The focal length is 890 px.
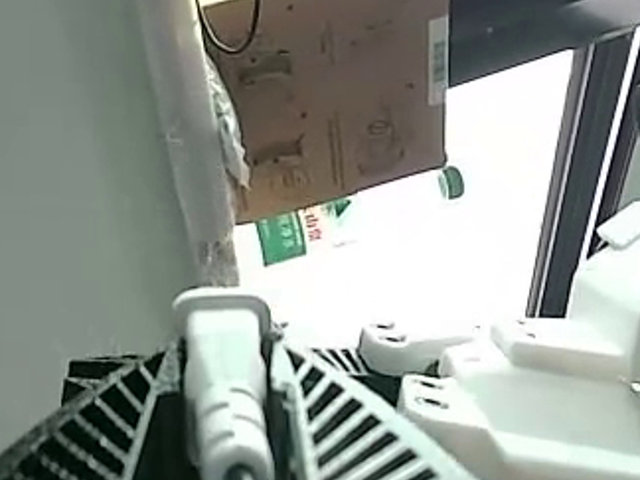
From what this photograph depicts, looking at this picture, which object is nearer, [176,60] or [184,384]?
[184,384]

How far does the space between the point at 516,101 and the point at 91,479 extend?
1.23m

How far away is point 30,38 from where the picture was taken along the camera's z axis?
1.505 ft

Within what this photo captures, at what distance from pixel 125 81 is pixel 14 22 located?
71 millimetres

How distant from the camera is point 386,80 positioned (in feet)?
2.03

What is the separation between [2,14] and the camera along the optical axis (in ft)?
1.46

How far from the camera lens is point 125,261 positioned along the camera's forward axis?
604 millimetres

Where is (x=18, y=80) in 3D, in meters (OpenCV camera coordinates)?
(-0.163, -0.087, 0.475)

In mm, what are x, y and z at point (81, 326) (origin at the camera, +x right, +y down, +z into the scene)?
(-172, 63, 633)

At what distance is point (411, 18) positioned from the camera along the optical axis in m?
0.59

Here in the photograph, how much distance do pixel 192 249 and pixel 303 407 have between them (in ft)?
1.57

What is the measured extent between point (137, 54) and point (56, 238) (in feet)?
0.48

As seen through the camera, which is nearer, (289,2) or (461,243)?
(289,2)

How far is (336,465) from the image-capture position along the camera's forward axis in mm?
104

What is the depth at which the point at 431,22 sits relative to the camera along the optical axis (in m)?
0.60

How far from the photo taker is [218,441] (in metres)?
0.12

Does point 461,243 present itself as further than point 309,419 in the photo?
Yes

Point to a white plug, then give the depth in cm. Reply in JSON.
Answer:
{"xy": [222, 380], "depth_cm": 12.6}
